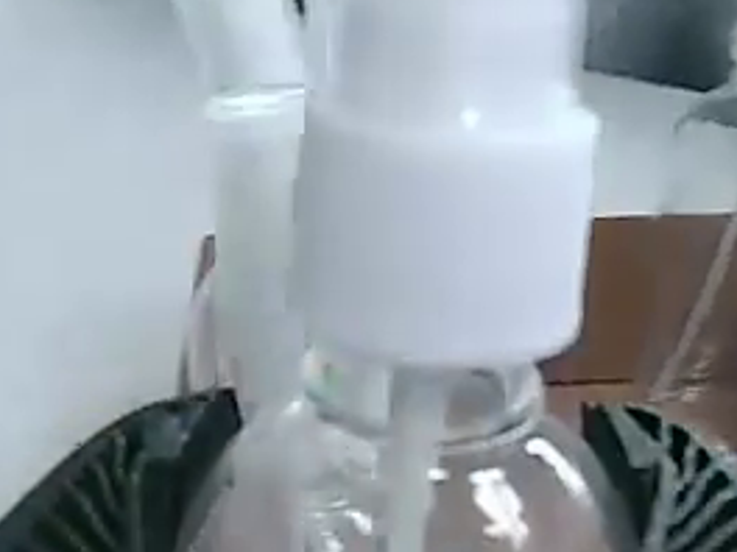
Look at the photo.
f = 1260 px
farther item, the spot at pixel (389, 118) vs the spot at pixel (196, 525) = The spot at pixel (196, 525)
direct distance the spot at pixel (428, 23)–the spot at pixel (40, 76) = 49cm
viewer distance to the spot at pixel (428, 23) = 9cm
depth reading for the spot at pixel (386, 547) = 11cm
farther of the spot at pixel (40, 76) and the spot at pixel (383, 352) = The spot at pixel (40, 76)
